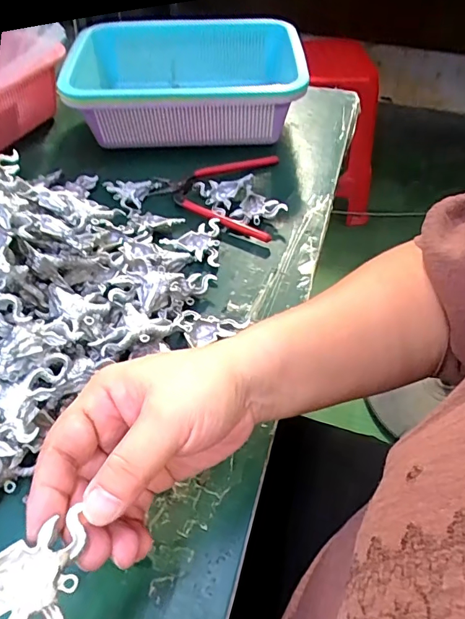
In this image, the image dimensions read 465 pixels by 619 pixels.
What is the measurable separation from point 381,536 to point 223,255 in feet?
0.941

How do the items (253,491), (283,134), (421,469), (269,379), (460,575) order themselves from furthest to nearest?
1. (283,134)
2. (253,491)
3. (269,379)
4. (421,469)
5. (460,575)

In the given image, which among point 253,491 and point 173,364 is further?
point 253,491

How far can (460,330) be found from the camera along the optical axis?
0.285m

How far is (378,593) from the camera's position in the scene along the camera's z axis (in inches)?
6.58

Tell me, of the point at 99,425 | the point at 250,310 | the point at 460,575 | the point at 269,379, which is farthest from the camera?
the point at 250,310

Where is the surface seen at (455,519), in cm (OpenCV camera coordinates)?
(7.5, 7.1, 15.5)

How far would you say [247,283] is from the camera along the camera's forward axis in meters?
0.406

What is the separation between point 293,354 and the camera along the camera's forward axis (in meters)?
0.261

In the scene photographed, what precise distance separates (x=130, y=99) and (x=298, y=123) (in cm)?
20.8

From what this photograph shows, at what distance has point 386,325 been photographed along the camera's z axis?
0.952ft

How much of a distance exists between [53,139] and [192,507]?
0.458 m

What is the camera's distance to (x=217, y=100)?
464 mm

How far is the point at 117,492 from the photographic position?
0.655ft

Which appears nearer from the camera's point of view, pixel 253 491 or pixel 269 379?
pixel 269 379

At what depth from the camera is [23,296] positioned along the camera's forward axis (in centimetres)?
33.4

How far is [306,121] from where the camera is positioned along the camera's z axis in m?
0.574

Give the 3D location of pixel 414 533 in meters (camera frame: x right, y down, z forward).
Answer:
(0.065, 0.080, 0.165)

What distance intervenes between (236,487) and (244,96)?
366 mm

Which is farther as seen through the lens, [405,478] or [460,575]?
[405,478]

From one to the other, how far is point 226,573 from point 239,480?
5.3 centimetres

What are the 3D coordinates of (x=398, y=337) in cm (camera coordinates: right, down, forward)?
(10.5, 1.8, 29.3)

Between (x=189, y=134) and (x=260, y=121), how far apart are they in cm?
8.1
